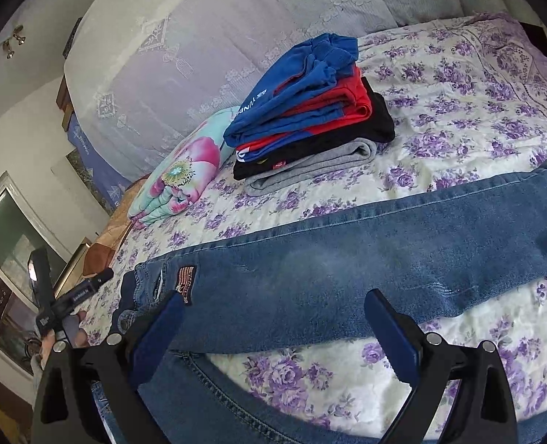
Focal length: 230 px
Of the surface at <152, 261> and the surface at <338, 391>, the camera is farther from the surface at <152, 261>.
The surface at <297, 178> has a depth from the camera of 361 millimetres.
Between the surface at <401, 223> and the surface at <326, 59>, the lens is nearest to the surface at <401, 223>.
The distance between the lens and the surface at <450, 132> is 233 millimetres.
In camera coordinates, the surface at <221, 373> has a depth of 176 millimetres.
